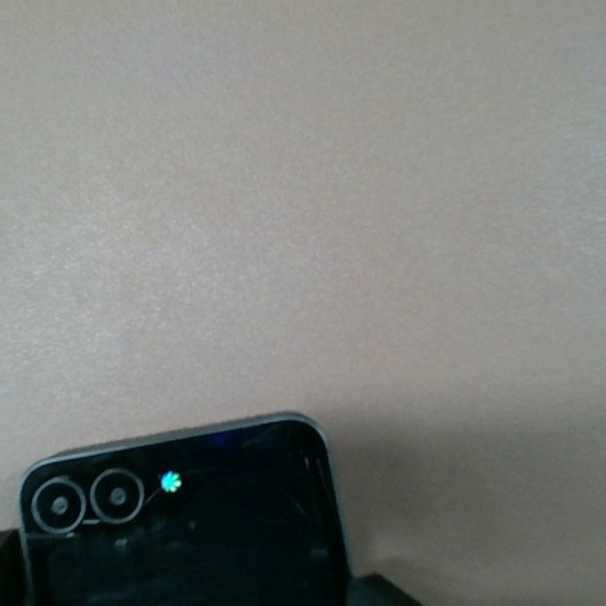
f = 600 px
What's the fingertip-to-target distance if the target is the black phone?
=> roughly 2.7 centimetres
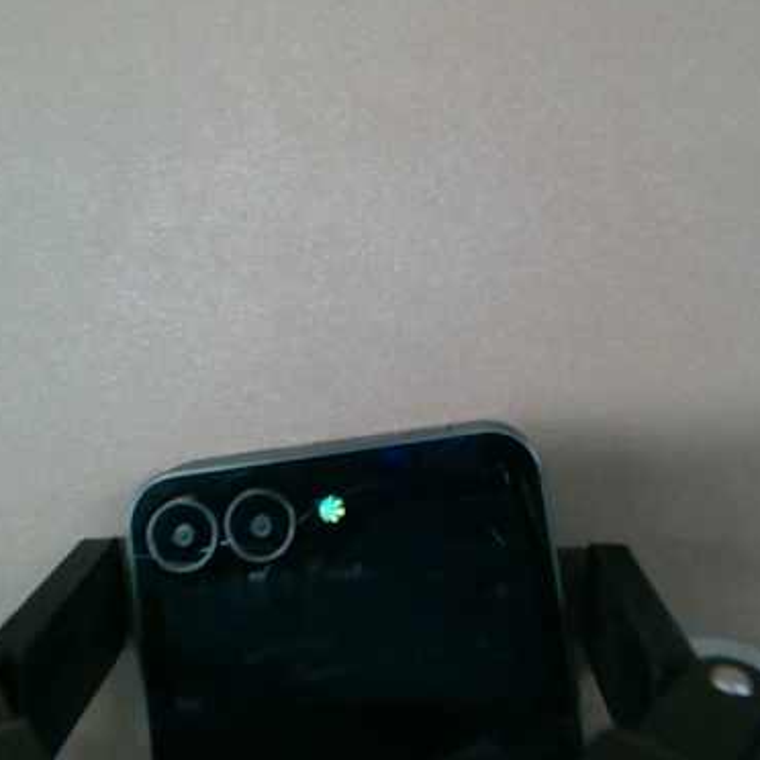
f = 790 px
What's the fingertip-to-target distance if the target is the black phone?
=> roughly 3.4 centimetres
